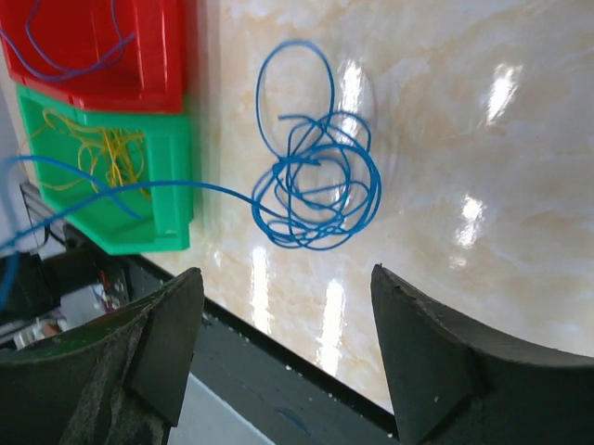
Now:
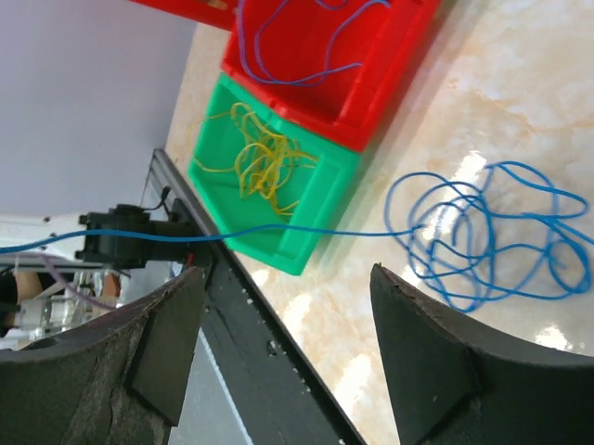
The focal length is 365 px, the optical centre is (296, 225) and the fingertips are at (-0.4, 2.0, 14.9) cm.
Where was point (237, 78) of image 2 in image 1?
[30, 84]
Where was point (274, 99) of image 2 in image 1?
[69, 95]
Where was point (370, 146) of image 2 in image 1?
[194, 101]
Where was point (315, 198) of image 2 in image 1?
[162, 173]
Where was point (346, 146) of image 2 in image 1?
[162, 113]
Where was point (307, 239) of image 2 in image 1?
[176, 212]
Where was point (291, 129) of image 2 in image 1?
[99, 118]
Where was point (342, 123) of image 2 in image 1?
[145, 94]
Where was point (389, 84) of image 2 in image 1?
[172, 37]
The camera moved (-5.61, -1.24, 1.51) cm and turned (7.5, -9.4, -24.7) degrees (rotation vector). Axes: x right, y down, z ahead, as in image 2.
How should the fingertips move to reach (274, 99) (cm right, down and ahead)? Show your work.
In image 1: (69, 95)
Lens distortion: small
With the camera's turn undone = (69, 95) rotated by (-7.5, 9.4, 24.7) degrees = (207, 92)
Parallax in x = 207 - 274 = -67 px
Pixels from centre = 207 - 296 = -89 px
Depth = (focal length * move right - pixels from centre * move ahead) / parallax = (365 * (-5.61) - (-89) * 1.51) / (-67) = (-2047.65 - (-134.39)) / (-67) = -1913.26 / (-67) = 28.6 cm
Right of the camera = (x - centre x) * depth / focal length = (274 - 296) * 28.6 / 365 = -1.7 cm
Down from the camera = (y - centre y) * depth / focal length = (99 - 225) * 28.6 / 365 = -9.9 cm
From the fingertips = (right, down, depth) - fingertips = (-1.7, -9.9, 28.6) - (-0.4, 2.0, 14.9) = (-1.3, -11.9, 13.7) cm
Between the fingers? no
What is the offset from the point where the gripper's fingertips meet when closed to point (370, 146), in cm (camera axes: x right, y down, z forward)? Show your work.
In image 1: (194, 101)
Lens distortion: small
With the camera's turn undone = (194, 101) rotated by (-7.5, 9.4, 24.7) degrees = (304, 136)
Parallax in x = 304 - 370 = -66 px
Pixels from centre = 304 - 296 = 8 px
Depth = (focal length * move right - pixels from centre * move ahead) / parallax = (365 * (-5.61) - 8 * 1.51) / (-66) = (-2047.65 - 12.08) / (-66) = -2059.73 / (-66) = 31.2 cm
Right of the camera = (x - centre x) * depth / focal length = (370 - 296) * 31.2 / 365 = 6.3 cm
Down from the camera = (y - centre y) * depth / focal length = (146 - 225) * 31.2 / 365 = -6.8 cm
From the fingertips = (right, down, depth) - fingertips = (6.3, -6.8, 31.2) - (-0.4, 2.0, 14.9) = (6.7, -8.8, 16.3) cm
Between the fingers? no
